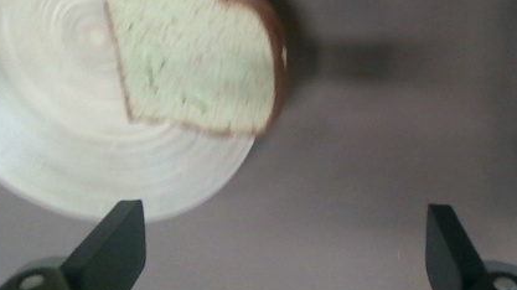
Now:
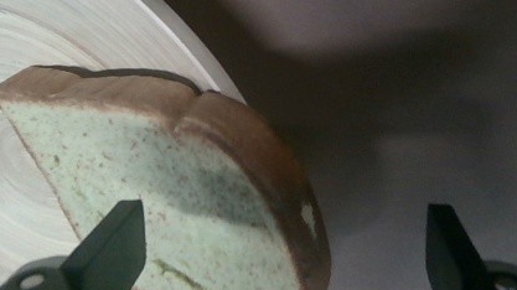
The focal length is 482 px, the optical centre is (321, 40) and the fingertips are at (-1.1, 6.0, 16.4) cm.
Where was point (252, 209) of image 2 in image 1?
[258, 46]
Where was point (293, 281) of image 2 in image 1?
[271, 86]
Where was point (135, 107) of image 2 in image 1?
out of view
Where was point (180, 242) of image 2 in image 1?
[205, 75]
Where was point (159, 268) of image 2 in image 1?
[182, 100]
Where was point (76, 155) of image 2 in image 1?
[149, 22]
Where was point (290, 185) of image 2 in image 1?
[279, 41]
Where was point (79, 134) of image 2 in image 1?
[158, 8]
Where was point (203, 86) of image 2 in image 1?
out of view
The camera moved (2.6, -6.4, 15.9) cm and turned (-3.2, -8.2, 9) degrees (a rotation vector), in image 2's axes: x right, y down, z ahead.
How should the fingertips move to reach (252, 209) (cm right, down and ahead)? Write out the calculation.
In image 1: (258, 46)
Lens distortion: small
Corrected for the turn = (258, 46) rotated by (3.2, 8.2, -9) degrees = (327, 24)
Parallax in y = 24 - 209 = -185 px
Pixels from centre = 24 - 40 = -16 px
Depth = (focal length * move down - pixels from centre * move ahead) / parallax = (482 * (-6.4) - (-16) * 15.9) / (-185) = (-3084.8 - (-254.4)) / (-185) = -2830.4 / (-185) = 15.3 cm
Right of the camera = (x - centre x) * depth / focal length = (252 - 321) * 15.3 / 482 = -2.2 cm
Down from the camera = (y - centre y) * depth / focal length = (209 - 40) * 15.3 / 482 = 5.4 cm
From the fingertips = (right, down, depth) - fingertips = (-2.2, 5.4, 15.3) - (-1.1, 6.0, 16.4) = (-1.1, -0.6, -1.1) cm
Would closing now pinch that exact spot? yes
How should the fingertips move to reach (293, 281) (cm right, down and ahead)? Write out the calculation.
In image 1: (271, 86)
Lens distortion: small
Corrected for the turn = (271, 86) rotated by (3.2, 8.2, -9) degrees = (346, 61)
Parallax in y = 61 - 281 = -220 px
Pixels from centre = 61 - 40 = 21 px
Depth = (focal length * move down - pixels from centre * move ahead) / parallax = (482 * (-6.4) - 21 * 15.9) / (-220) = (-3084.8 - 333.9) / (-220) = -3418.7 / (-220) = 15.5 cm
Right of the camera: about -0.9 cm
Down from the camera: about 7.9 cm
From the fingertips = (right, down, depth) - fingertips = (-0.9, 7.9, 15.5) - (-1.1, 6.0, 16.4) = (0.2, 1.9, -0.9) cm
Would closing now pinch that exact spot? maybe
